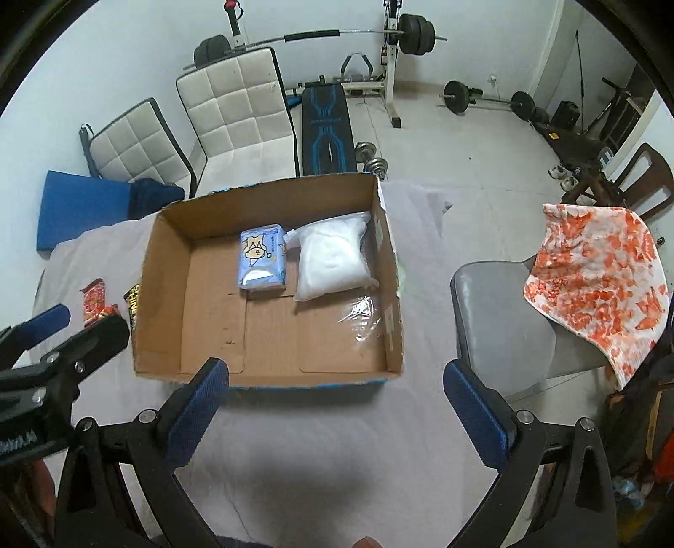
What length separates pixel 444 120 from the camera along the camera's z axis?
1.51 metres

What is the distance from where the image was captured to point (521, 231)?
3.853 ft

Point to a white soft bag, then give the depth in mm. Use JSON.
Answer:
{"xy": [333, 257], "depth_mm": 326}

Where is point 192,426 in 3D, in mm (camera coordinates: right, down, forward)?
(-51, 50, 72)

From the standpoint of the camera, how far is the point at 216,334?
1.186ft

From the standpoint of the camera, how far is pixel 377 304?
1.177ft

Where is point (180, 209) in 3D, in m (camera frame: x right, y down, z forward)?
(-0.235, -0.113, 0.332)

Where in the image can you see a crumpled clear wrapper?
(362, 314)

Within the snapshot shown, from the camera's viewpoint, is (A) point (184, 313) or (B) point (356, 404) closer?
(B) point (356, 404)

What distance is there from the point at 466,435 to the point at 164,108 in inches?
57.82

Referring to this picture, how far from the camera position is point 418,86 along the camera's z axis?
1.61 metres

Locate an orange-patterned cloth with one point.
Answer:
[598, 270]

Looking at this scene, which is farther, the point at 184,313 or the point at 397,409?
the point at 184,313

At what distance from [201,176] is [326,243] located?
2.846ft

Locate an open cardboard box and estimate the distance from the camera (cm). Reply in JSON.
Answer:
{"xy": [394, 270], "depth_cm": 27.5}

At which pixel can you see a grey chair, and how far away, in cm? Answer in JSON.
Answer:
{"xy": [497, 312], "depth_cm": 62.7}

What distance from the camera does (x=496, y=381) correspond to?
1.850ft

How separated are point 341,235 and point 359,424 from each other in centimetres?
25.2

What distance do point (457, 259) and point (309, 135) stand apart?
3.372ft

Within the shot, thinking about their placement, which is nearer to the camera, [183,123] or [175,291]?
[175,291]

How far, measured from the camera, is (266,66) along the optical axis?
2.088 ft

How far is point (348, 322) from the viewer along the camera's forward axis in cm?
35.7
